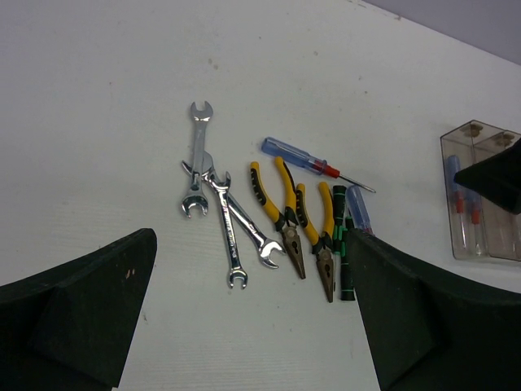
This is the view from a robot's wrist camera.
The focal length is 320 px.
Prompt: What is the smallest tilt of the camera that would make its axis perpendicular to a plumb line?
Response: 64 deg

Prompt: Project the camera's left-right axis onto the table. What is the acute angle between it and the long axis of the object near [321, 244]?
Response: 88 deg

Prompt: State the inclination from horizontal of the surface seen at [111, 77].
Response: 0 deg

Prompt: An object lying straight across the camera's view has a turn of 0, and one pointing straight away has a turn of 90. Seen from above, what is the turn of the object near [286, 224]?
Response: 71 deg

